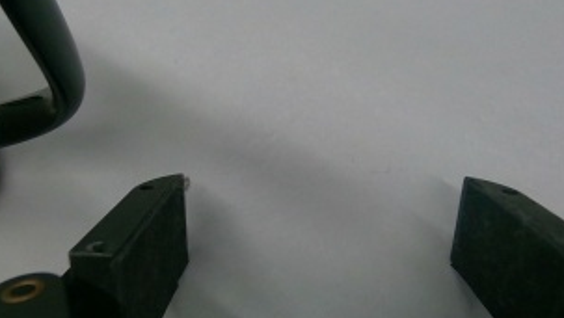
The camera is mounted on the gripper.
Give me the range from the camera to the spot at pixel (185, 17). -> 5.9 inches.
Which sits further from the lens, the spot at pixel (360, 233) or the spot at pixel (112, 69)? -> The spot at pixel (112, 69).
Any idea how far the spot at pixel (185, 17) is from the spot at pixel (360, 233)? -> 4.0 inches.
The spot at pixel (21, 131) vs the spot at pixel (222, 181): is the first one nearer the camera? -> Yes.
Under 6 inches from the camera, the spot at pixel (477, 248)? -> Yes.
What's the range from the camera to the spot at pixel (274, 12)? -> 5.9 inches.
